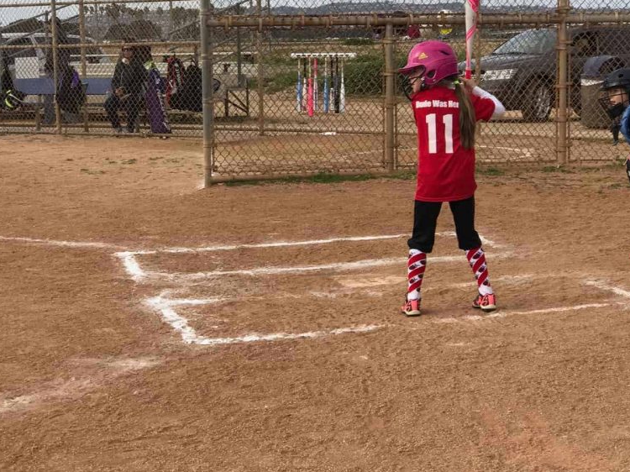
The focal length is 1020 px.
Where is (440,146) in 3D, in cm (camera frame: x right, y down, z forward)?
(74, -53, 597)

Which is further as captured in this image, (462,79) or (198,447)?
(462,79)

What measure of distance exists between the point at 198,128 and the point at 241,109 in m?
3.23

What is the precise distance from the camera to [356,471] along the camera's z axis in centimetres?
383

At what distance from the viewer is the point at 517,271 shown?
7.01 m

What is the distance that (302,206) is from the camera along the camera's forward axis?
9.70 m

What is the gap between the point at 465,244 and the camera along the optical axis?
6.09 m

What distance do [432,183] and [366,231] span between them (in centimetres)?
251

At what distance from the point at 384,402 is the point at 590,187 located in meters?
6.69

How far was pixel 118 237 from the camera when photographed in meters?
8.29

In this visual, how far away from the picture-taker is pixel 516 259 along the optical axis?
292 inches

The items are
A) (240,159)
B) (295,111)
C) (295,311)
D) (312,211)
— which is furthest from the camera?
(295,111)

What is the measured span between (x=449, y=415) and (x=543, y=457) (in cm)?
54

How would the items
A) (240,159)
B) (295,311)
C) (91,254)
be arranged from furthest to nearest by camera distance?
(240,159) > (91,254) > (295,311)

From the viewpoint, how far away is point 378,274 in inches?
275

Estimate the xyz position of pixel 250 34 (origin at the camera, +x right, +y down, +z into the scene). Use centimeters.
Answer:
(-108, -340, 1709)

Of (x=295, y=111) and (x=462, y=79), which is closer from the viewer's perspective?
(x=462, y=79)

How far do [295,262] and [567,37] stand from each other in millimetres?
5548

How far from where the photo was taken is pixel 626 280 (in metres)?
6.65

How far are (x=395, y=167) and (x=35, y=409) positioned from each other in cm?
750

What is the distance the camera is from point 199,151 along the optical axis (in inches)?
562

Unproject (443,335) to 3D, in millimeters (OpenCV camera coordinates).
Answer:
(696, 537, 5522)

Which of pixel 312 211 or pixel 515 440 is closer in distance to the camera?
pixel 515 440
